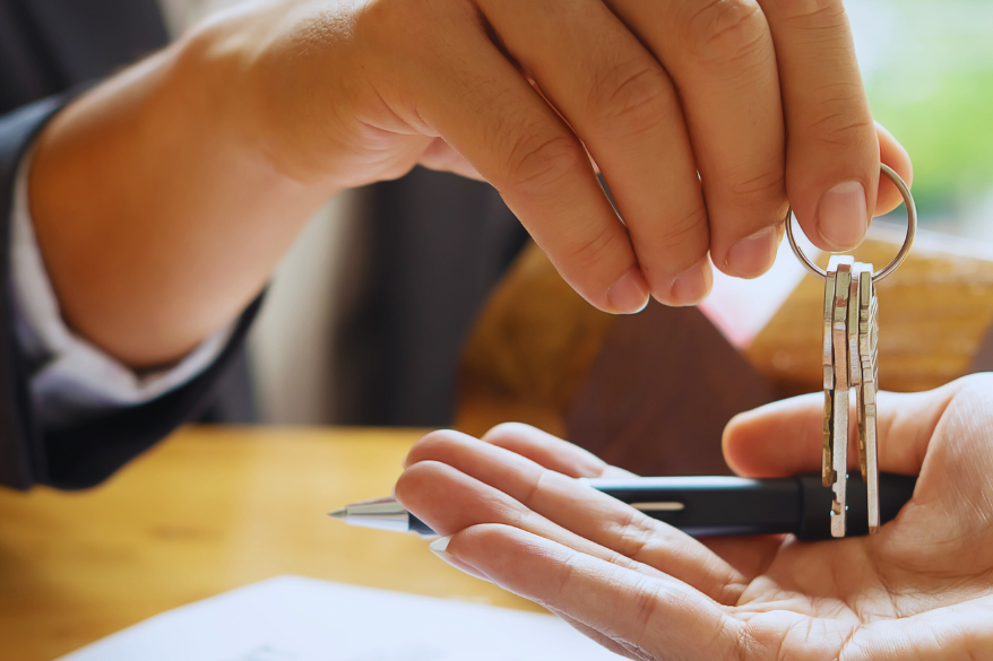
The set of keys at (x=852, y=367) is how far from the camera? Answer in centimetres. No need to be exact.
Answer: approximately 37 cm
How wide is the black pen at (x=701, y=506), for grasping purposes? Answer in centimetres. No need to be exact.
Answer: approximately 1 cm
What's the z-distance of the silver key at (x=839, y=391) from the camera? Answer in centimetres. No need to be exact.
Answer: approximately 37 cm
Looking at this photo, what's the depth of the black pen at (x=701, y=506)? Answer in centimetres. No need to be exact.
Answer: approximately 37 cm
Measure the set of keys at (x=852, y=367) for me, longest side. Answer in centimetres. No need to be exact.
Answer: approximately 8 cm
